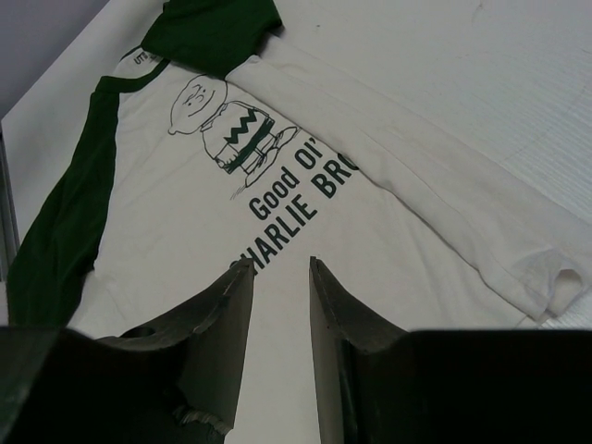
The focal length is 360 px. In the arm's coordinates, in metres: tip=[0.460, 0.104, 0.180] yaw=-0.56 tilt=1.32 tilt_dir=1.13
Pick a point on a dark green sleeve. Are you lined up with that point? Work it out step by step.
Dark green sleeve: at (58, 250)
Spot straight below the gripper: (373, 323)
Gap right in the image: about -0.402 m
Gap up in the image: about 0.112 m
Image right, in the arm's axes = (cos(yaw), sin(yaw)) = (cos(-0.56), sin(-0.56)) = (0.847, -0.531)
Image up, in the arm's axes = (-sin(yaw), cos(yaw)) = (0.531, 0.847)
Move = gap right * image right + gap up * image up = -0.402 * (0.847, -0.531) + 0.112 * (0.531, 0.847) = (-0.281, 0.308) m
New position = tip + move = (0.460, 0.104) + (-0.281, 0.308) = (0.179, 0.412) m
Length of the move = sqrt((-0.281)^2 + 0.308^2) = 0.417 m
Lined up (within 0.02 m)? 0.417 >= 0.02, so no
